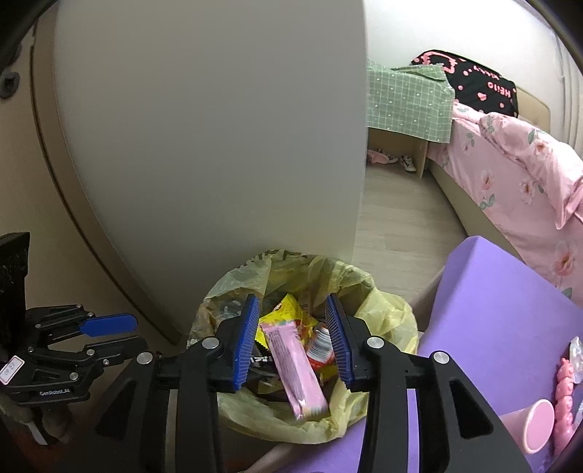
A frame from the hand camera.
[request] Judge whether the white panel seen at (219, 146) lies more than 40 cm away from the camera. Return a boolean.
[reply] False
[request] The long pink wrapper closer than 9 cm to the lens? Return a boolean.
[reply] False
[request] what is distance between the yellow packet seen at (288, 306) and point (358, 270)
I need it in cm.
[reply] About 11.0 cm
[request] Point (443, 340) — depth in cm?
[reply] About 18.1 cm
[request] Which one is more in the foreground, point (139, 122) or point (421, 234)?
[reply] Point (139, 122)
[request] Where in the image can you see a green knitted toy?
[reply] No green knitted toy visible
